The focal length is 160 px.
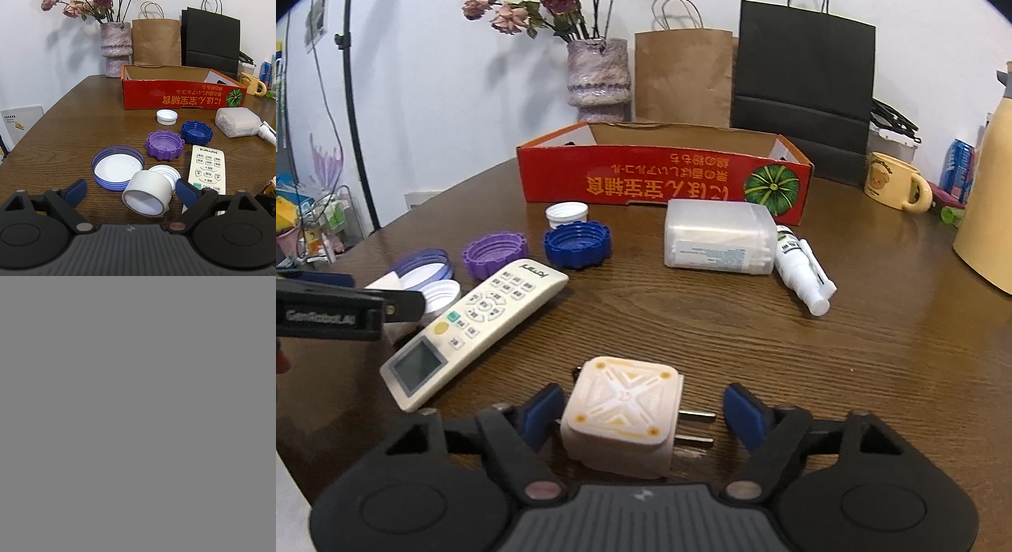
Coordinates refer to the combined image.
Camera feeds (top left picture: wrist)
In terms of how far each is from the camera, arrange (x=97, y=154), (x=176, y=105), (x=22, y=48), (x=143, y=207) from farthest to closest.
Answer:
(x=22, y=48), (x=176, y=105), (x=97, y=154), (x=143, y=207)

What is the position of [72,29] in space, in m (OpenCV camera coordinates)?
(-0.305, -0.519, 0.576)

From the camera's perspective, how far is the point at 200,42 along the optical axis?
1.681ft

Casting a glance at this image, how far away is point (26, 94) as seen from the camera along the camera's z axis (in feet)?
2.500

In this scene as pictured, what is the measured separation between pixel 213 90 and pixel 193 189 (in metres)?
0.299

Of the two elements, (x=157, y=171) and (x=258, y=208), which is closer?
(x=258, y=208)

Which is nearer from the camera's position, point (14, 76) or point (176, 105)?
point (176, 105)

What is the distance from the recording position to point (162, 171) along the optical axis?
0.180 meters

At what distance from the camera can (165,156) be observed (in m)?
0.206

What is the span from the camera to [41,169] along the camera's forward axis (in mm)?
198

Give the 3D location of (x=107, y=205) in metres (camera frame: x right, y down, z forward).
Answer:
(-0.033, 0.073, 0.158)

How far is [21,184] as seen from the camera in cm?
17.1

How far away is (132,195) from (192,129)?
171 mm

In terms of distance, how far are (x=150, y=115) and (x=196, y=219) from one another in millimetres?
276

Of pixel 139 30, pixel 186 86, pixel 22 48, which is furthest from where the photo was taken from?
pixel 22 48

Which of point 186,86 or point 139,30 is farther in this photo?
point 139,30

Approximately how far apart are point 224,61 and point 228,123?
458mm

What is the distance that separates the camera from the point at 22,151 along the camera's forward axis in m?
0.229

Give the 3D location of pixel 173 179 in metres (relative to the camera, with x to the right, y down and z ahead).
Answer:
(0.040, 0.046, 0.171)

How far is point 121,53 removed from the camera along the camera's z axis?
549 millimetres

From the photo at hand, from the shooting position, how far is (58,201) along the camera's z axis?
75 mm

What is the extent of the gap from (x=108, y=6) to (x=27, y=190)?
1.916ft

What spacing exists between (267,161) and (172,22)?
0.605 metres
